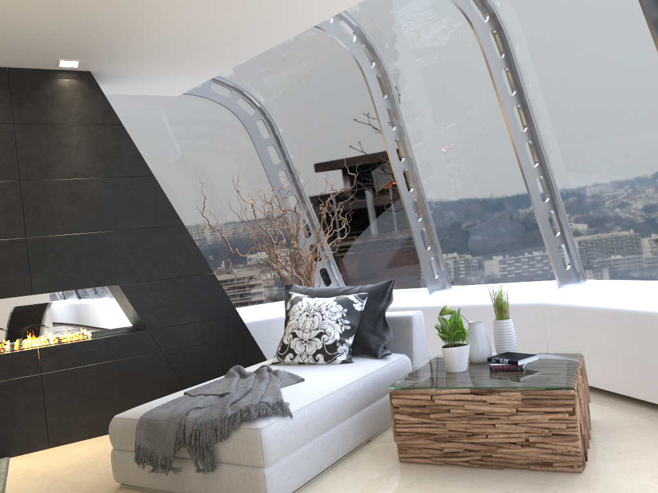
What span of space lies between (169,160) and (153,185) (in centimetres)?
108

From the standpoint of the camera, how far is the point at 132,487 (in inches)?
127

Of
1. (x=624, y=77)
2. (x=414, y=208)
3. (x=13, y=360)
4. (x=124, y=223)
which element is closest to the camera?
(x=624, y=77)

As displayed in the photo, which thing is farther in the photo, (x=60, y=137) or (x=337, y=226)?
(x=337, y=226)

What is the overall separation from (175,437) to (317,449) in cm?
74

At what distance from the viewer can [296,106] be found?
5.99 meters

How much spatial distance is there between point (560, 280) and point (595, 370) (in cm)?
87

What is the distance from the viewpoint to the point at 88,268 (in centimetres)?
449

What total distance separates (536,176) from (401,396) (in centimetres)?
234

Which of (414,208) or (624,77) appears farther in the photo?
(414,208)

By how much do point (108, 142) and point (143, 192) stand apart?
18.9 inches

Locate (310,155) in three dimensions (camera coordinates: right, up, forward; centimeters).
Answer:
(-20, 98, 614)

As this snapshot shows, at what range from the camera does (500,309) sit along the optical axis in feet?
11.6

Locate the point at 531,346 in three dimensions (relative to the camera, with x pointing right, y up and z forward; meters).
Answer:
(1.62, -0.80, 4.55)

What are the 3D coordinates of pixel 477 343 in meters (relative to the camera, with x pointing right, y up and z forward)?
(0.92, -0.60, 3.51)

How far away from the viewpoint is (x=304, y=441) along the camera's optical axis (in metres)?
2.97

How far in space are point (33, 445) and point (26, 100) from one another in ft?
8.55

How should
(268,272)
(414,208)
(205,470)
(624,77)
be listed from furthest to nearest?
1. (268,272)
2. (414,208)
3. (624,77)
4. (205,470)

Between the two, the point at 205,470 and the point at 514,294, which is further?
the point at 514,294

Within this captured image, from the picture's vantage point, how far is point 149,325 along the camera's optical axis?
4679 millimetres

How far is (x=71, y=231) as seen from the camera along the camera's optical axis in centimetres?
445

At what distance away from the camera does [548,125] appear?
14.4 ft

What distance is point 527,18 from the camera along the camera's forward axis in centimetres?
415
